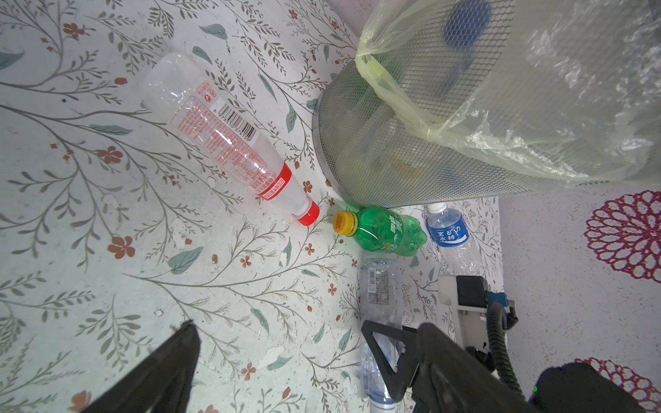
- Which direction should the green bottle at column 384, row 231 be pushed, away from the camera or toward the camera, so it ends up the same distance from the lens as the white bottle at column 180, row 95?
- toward the camera
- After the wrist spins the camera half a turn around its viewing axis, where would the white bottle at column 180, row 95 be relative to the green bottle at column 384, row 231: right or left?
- right
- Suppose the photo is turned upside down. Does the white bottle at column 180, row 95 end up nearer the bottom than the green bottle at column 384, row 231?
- yes
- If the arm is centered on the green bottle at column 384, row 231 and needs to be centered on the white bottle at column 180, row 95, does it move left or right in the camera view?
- left
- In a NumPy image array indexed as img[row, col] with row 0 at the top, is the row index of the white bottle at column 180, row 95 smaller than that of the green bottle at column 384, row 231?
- yes
